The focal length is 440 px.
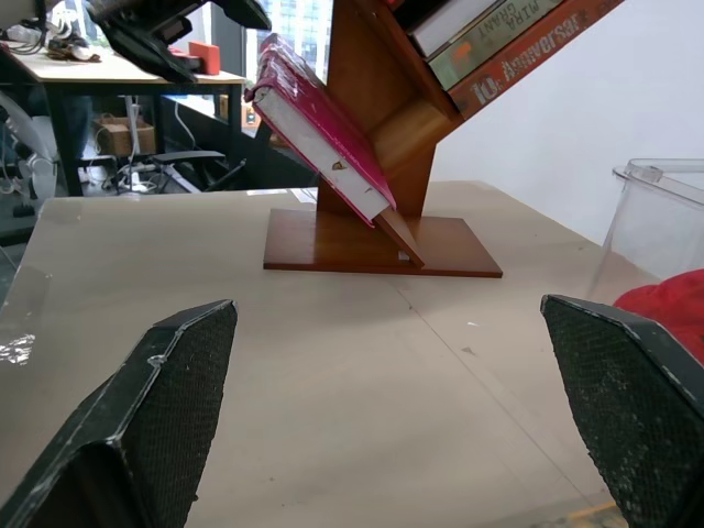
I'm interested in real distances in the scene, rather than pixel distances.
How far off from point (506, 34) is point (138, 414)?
448 millimetres

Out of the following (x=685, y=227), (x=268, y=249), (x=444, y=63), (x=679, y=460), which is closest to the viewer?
(x=679, y=460)

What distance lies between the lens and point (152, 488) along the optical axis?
6.2 cm

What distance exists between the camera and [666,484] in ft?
0.20

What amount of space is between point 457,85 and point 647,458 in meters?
0.41

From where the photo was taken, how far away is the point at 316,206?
2.203ft

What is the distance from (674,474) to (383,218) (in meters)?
0.42

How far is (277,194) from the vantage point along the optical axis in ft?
2.32

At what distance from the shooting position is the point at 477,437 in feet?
1.03

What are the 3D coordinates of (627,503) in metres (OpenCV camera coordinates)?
(0.046, 0.039, 0.071)

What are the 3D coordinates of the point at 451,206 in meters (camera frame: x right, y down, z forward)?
(0.170, -0.098, 0.712)

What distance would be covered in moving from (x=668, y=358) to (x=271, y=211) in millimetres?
593

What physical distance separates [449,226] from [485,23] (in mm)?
284

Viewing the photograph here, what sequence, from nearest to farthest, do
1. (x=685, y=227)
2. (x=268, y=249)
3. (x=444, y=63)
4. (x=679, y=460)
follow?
(x=679, y=460) < (x=685, y=227) < (x=444, y=63) < (x=268, y=249)

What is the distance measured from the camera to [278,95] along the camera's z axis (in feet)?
1.15

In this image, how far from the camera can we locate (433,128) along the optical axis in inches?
17.90

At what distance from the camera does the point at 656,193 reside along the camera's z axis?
1.113ft

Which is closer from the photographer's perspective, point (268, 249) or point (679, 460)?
point (679, 460)

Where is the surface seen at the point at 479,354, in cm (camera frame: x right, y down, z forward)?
(11.9, 8.1, 39.2)

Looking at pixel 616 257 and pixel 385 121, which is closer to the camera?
pixel 616 257

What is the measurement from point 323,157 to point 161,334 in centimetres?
32.5

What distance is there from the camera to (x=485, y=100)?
0.41 m

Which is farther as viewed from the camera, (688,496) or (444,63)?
(444,63)
